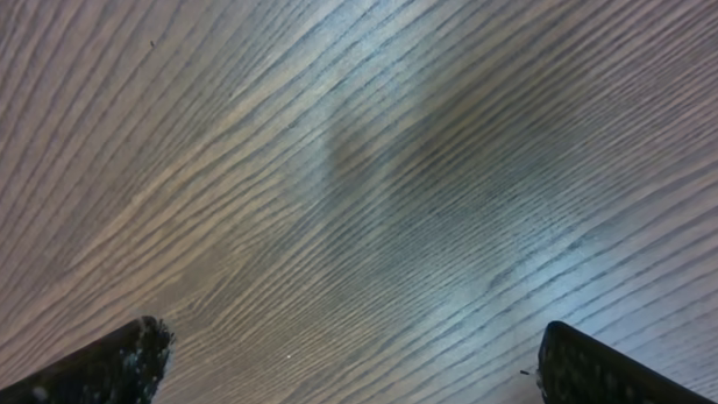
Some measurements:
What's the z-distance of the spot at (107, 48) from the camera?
In this image, the depth of the spot at (107, 48) is roughly 20.1 cm.
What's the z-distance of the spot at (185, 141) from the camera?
In this image, the depth of the spot at (185, 141) is roughly 21.2 cm.
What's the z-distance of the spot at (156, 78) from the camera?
In this image, the depth of the spot at (156, 78) is roughly 20.2 cm.
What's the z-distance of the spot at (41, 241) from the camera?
In this image, the depth of the spot at (41, 241) is roughly 25.4 cm.
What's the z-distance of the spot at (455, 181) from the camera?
In this image, the depth of the spot at (455, 181) is roughly 19.6 cm.
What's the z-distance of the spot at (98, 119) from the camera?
In this image, the depth of the spot at (98, 119) is roughly 21.6 cm.
